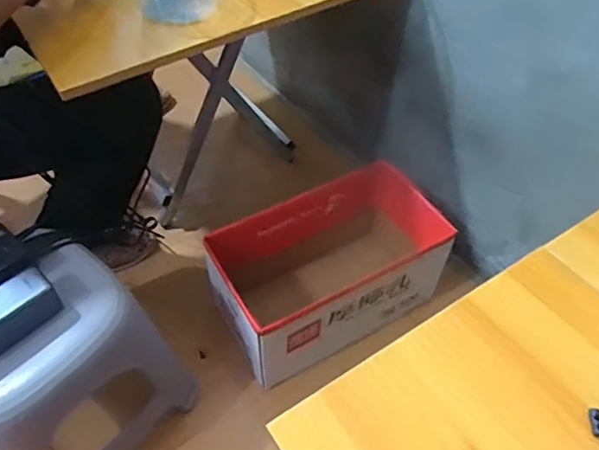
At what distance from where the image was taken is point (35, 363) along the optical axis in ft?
1.97

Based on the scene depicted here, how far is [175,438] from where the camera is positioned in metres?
0.83

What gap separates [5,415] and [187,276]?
1.659ft

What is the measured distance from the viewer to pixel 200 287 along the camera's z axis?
1060mm

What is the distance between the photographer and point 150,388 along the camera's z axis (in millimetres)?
712

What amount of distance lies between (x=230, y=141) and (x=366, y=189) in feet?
1.42

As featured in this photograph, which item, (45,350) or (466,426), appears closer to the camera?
(466,426)

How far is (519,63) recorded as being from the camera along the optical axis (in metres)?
0.73

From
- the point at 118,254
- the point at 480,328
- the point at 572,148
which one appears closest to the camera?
the point at 480,328

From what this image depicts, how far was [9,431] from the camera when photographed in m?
0.58

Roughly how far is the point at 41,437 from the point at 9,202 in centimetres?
71.5

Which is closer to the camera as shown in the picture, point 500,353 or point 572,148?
point 500,353

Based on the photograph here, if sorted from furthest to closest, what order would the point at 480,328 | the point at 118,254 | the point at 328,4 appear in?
the point at 118,254, the point at 328,4, the point at 480,328

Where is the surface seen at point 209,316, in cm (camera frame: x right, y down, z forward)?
(-18.3, 18.6, 105.0)

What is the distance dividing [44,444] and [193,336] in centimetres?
44.8

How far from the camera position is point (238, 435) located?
2.632 ft

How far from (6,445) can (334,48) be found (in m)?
1.04

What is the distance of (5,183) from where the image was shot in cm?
109.5

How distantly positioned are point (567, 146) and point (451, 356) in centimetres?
45.6

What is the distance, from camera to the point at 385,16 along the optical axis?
113.3 cm

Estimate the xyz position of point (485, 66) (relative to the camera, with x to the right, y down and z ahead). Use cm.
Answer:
(28.1, -24.0, 79.5)

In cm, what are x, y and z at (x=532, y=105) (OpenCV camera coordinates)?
(32.8, -16.9, 74.4)
